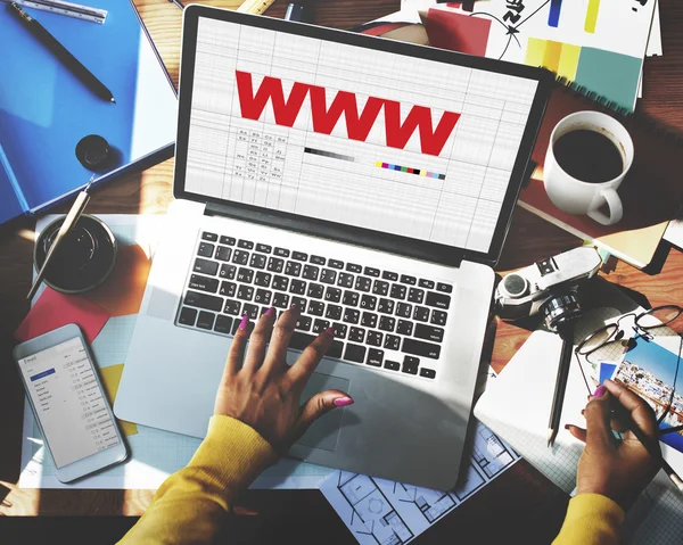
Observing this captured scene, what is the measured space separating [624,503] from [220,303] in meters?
0.63

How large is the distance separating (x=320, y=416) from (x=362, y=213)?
0.30 metres

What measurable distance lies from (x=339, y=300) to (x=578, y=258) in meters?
0.35

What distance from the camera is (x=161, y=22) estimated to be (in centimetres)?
100

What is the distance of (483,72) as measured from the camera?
2.57 feet

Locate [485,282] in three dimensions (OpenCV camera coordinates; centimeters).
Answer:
(22, 2, 89)

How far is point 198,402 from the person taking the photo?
0.88m

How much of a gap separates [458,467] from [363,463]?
5.4 inches

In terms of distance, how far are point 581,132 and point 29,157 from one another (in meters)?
0.86

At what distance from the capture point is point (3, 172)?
37.8 inches

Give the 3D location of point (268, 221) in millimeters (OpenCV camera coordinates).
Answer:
(-112, -78, 910)

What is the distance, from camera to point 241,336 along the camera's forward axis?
869 mm

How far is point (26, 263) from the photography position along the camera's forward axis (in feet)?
3.17

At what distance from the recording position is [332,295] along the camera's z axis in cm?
89

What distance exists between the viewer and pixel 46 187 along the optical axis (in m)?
0.96

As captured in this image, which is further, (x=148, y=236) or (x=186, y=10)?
(x=148, y=236)

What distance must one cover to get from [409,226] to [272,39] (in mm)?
322

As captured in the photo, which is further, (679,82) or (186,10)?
(679,82)

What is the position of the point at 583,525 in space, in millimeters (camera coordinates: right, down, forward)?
(324, 338, 800)

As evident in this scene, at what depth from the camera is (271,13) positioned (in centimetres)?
98
